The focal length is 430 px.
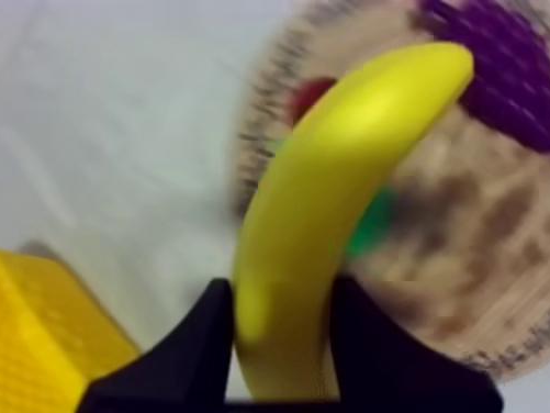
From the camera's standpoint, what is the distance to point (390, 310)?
1.074ft

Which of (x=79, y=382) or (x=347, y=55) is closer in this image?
(x=79, y=382)

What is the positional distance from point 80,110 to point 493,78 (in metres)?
0.389

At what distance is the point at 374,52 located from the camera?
32.6cm

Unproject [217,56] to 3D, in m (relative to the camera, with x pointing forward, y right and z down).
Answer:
(0.364, -0.051, -0.135)

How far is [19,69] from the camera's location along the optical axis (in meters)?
0.429

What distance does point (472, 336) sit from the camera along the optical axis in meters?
0.301

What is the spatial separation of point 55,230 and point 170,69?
215mm

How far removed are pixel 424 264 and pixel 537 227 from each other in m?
0.098

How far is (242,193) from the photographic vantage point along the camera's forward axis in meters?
0.353

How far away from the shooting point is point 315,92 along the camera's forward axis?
29.7 centimetres

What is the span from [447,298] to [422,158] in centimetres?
11.3

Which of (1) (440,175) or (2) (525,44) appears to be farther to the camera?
(1) (440,175)

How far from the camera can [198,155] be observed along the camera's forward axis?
1.219ft

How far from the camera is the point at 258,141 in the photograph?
345 mm

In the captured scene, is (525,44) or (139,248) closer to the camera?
(525,44)

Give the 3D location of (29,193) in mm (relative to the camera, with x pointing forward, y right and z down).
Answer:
(432, -284, -15)

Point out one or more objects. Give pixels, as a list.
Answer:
- banana (345, 187)
